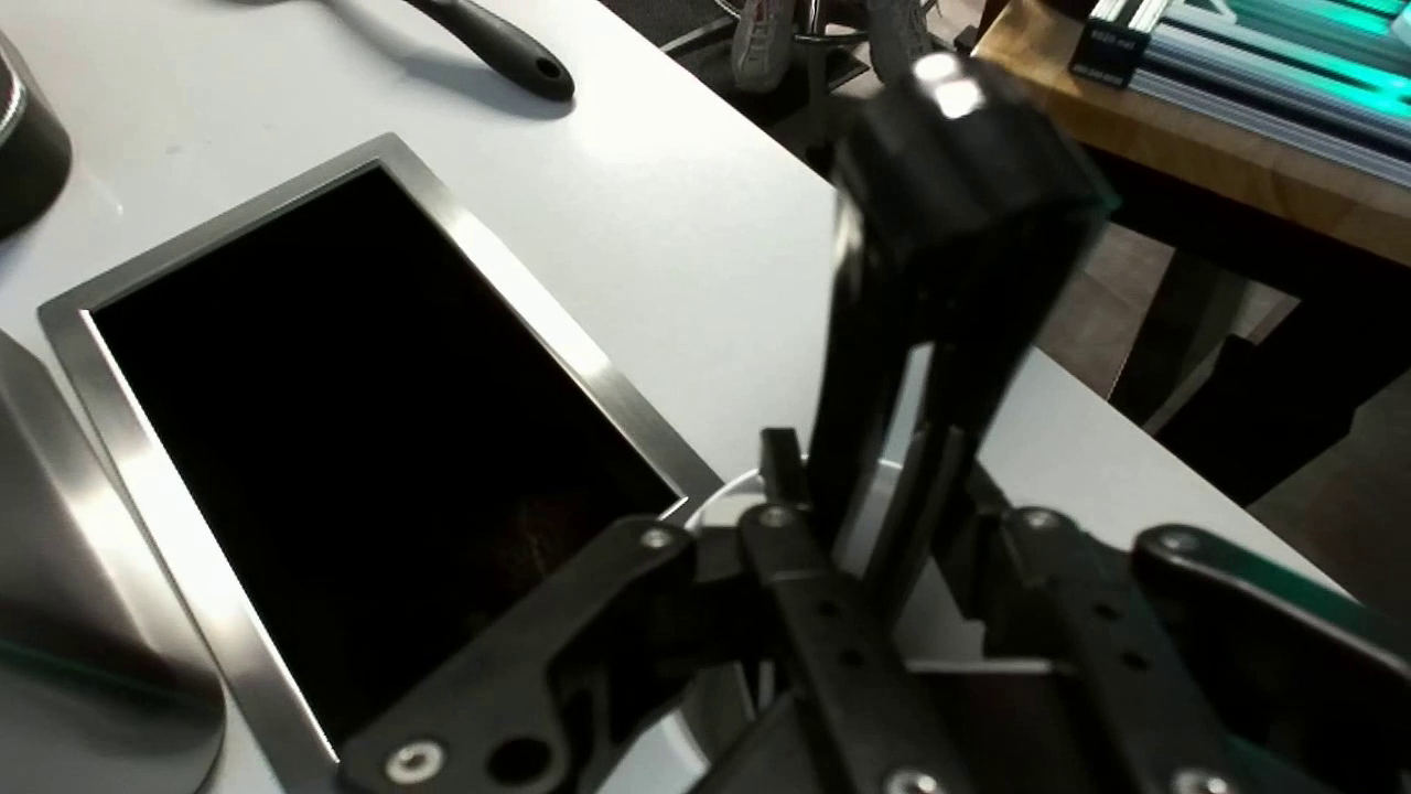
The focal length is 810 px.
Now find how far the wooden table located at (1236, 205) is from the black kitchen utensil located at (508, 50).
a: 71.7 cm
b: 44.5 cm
b
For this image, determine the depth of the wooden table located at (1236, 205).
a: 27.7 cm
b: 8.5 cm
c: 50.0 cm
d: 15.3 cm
c
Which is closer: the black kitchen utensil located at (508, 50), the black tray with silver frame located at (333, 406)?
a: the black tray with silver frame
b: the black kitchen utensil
a
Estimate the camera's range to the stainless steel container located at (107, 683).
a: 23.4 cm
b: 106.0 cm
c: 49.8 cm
a
